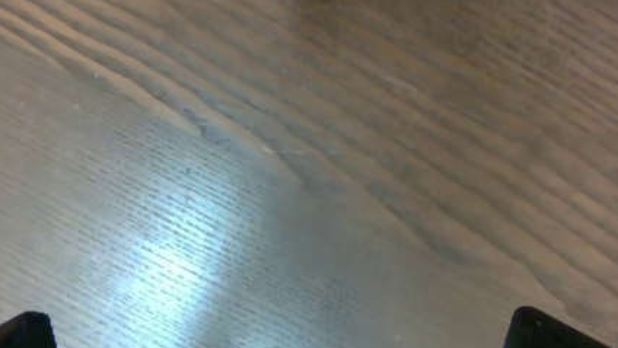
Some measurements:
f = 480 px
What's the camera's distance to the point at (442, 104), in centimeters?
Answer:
24.4 cm
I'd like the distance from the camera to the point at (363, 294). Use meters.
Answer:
0.268 m
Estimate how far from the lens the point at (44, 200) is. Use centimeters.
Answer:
25.2 cm
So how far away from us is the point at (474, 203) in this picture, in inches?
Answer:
10.1 in
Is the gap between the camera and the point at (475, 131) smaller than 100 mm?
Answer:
no
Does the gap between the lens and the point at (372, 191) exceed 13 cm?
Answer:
yes
